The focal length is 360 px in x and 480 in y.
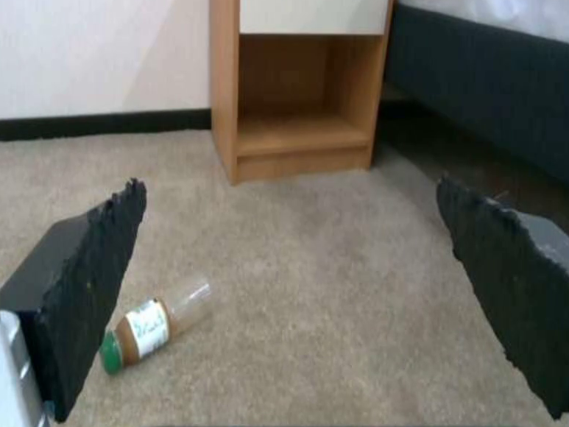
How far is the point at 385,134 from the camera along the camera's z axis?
1193mm

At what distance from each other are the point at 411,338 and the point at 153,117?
84.0cm

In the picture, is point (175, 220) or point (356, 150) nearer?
point (175, 220)

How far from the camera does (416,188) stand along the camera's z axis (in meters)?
0.939

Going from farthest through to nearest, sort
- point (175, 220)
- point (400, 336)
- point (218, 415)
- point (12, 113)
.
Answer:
point (12, 113)
point (175, 220)
point (400, 336)
point (218, 415)

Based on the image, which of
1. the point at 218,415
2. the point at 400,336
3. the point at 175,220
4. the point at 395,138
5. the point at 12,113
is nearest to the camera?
the point at 218,415

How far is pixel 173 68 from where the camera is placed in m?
1.023

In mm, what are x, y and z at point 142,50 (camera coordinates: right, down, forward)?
(-400, -346, 975)

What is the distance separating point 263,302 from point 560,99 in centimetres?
52.1

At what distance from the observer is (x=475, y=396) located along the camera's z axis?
511mm

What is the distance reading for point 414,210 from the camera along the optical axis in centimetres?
85.4

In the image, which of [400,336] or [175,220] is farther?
[175,220]

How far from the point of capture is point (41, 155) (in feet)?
2.943

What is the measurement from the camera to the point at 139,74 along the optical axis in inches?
39.30

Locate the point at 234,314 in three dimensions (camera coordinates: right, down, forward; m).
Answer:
(-0.080, 0.120, 0.575)

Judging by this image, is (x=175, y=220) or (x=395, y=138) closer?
(x=175, y=220)

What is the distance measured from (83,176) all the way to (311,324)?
2.059 feet

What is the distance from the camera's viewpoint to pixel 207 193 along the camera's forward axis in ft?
2.747

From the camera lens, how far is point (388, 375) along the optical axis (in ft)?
1.708

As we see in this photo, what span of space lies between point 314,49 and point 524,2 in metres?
0.635

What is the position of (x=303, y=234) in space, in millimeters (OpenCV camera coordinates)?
(39, 31, 752)

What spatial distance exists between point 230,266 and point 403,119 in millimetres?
894

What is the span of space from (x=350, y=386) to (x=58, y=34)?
0.949 metres
